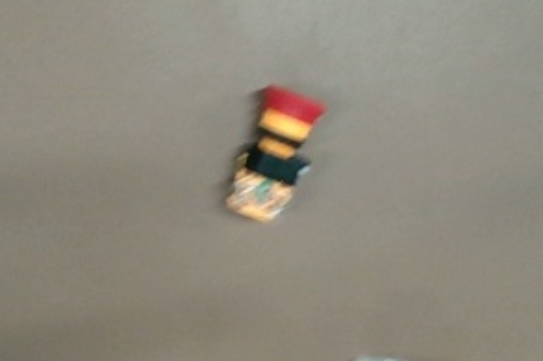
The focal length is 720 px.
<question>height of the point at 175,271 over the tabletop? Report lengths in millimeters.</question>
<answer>0 mm.</answer>
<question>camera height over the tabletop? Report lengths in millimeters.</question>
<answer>446 mm.</answer>
